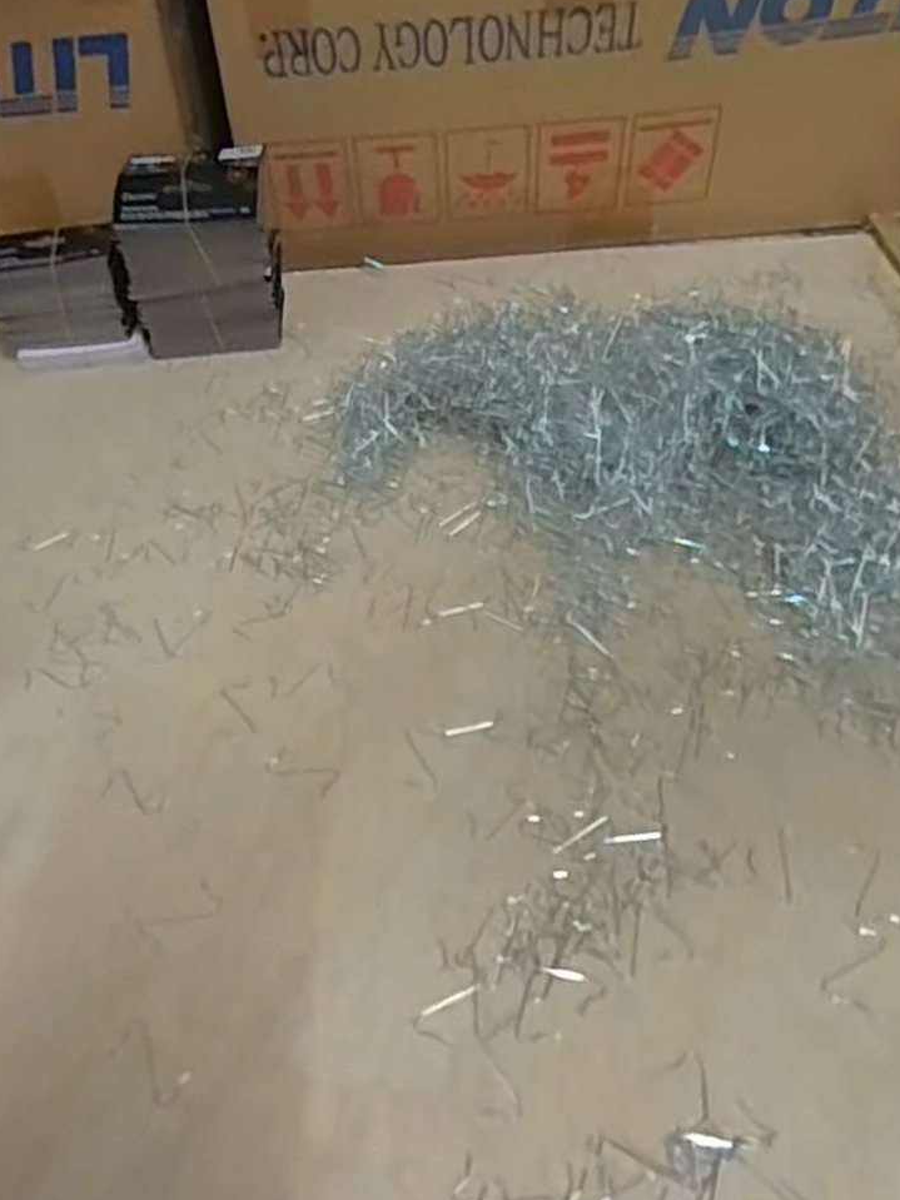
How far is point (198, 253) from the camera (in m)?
0.672
